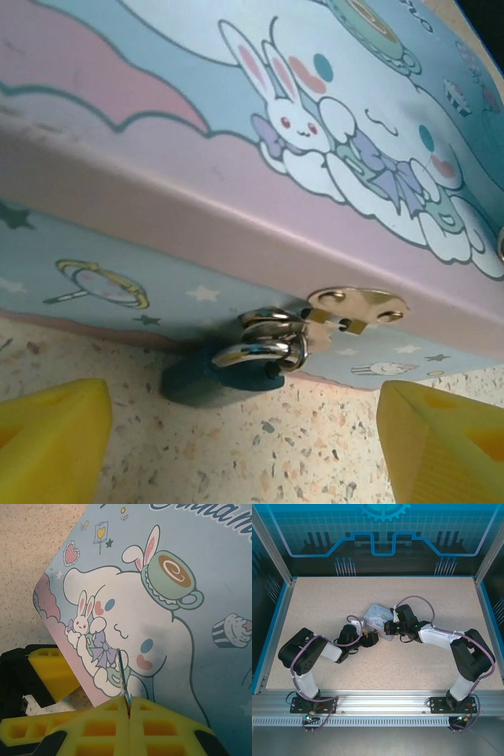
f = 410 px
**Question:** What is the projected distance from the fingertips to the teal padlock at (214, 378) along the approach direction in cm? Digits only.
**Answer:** 0.6

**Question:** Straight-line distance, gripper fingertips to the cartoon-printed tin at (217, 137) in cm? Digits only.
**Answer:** 6.1

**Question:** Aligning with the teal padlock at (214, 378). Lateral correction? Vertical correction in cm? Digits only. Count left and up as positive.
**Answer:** (0.7, 0.1)

